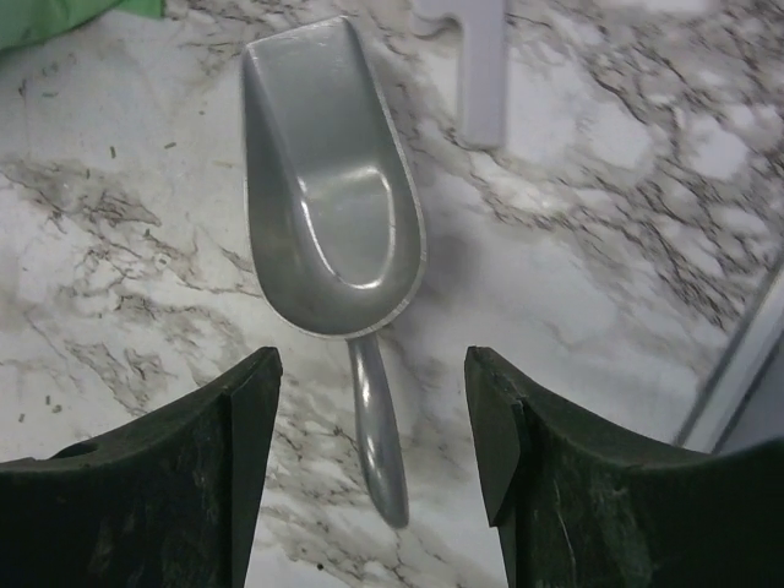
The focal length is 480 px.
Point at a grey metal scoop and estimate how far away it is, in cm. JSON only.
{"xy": [336, 226], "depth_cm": 25.1}
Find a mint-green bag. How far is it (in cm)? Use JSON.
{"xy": [28, 21], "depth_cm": 26.3}
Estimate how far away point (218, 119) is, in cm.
25.4
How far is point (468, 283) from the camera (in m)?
0.24
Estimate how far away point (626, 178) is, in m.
0.22
